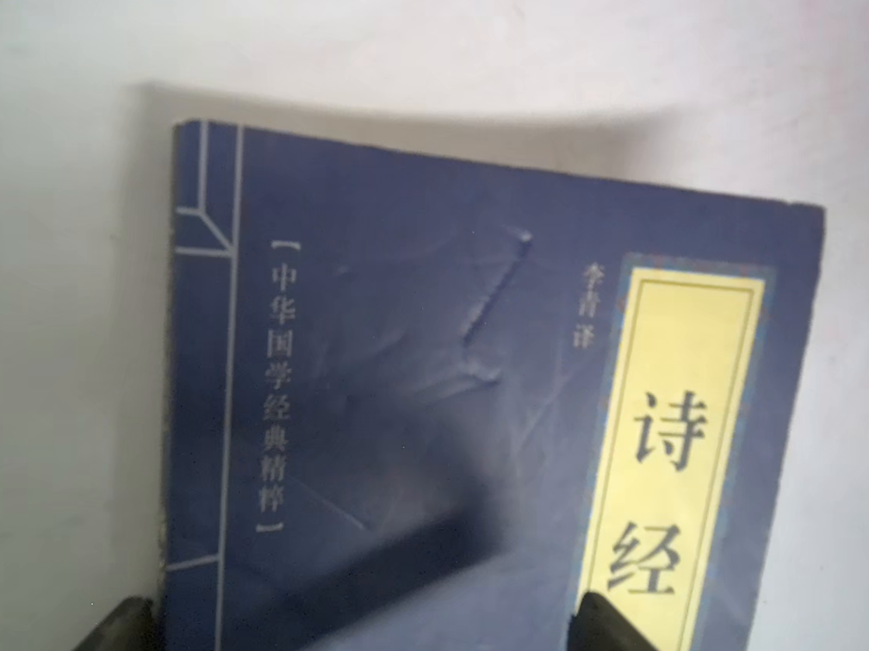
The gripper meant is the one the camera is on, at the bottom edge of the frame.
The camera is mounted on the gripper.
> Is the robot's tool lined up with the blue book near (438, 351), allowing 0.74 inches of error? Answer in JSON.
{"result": false}
